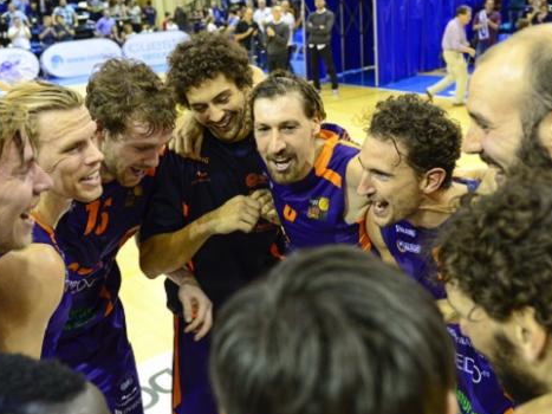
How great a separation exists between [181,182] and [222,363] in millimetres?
2443

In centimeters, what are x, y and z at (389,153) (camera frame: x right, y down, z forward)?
(47, -22, 267)

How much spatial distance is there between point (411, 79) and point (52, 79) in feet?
32.4

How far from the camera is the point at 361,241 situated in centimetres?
305

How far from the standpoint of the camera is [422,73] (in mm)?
18012

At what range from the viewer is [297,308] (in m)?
0.93

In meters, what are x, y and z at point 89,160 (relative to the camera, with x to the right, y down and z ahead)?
(-0.74, -0.18, 2.49)

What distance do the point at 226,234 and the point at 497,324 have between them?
2.13m

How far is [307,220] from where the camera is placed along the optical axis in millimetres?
3164

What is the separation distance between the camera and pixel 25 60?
53.6ft

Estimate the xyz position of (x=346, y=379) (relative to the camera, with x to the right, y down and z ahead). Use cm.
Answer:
(10, 23, 88)

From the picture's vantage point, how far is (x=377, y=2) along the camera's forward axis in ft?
51.8

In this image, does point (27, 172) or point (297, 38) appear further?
point (297, 38)

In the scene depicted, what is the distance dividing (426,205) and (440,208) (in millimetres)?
58

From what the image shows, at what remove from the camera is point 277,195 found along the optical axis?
327cm

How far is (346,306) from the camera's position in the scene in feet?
3.02

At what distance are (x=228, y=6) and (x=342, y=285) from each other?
26674 mm

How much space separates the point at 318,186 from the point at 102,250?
3.55 feet

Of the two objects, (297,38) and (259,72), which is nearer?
(259,72)

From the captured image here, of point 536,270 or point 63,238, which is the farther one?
point 63,238

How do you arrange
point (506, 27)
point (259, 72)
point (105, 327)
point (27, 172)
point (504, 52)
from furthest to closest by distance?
point (506, 27) > point (259, 72) > point (105, 327) > point (504, 52) > point (27, 172)

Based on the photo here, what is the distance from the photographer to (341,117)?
12776 millimetres

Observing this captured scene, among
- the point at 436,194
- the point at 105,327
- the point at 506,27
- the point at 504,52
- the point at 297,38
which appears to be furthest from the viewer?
the point at 297,38
